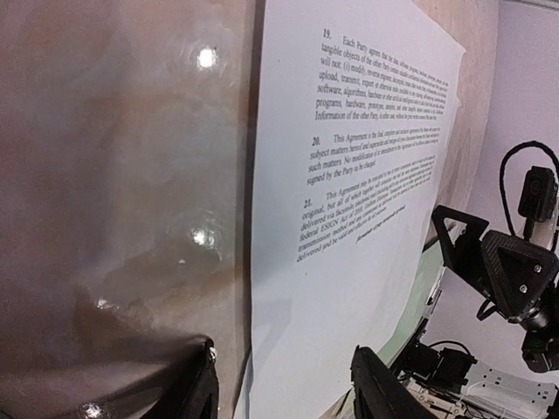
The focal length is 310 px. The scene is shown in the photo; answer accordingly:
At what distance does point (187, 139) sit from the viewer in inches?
2.61

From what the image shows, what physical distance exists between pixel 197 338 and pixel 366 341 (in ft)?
0.67

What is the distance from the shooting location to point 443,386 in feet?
1.59

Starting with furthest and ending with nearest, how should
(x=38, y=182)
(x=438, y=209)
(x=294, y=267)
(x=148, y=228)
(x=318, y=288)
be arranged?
(x=438, y=209) > (x=318, y=288) > (x=294, y=267) > (x=148, y=228) > (x=38, y=182)

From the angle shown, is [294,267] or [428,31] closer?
[294,267]

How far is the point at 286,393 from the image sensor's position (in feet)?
0.52

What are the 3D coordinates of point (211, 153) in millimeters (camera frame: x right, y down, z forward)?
(-17, -14, 73)

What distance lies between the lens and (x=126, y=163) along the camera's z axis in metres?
0.06

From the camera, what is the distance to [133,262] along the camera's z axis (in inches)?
2.57

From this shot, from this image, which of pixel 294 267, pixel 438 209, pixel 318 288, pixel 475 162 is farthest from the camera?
pixel 475 162

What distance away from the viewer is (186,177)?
7.0 centimetres

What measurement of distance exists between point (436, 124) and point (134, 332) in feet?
0.74

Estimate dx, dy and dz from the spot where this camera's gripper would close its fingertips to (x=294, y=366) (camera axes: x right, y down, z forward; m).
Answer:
(0.007, 0.033, 0.057)

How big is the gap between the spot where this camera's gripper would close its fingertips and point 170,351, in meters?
0.04

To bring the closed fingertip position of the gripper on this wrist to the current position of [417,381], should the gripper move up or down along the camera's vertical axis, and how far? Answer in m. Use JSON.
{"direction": "down", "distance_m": 0.310}

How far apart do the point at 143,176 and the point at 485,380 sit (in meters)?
0.67

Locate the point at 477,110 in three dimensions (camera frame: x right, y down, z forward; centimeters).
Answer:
(27.3, -13.8, 35.2)

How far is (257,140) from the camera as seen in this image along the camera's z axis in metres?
0.08

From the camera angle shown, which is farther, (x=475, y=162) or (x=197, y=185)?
(x=475, y=162)

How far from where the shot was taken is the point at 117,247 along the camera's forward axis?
6.1 centimetres

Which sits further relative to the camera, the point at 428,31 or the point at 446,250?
the point at 446,250

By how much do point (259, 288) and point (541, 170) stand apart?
296 millimetres

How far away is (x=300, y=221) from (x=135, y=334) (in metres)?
0.07

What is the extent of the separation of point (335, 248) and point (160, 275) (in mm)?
85

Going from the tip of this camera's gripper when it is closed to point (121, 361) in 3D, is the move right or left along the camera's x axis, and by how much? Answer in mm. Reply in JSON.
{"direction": "left", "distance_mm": 44}

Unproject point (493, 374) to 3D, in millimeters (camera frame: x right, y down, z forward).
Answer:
(424, 326, 451)

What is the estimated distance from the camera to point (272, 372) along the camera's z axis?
0.440 feet
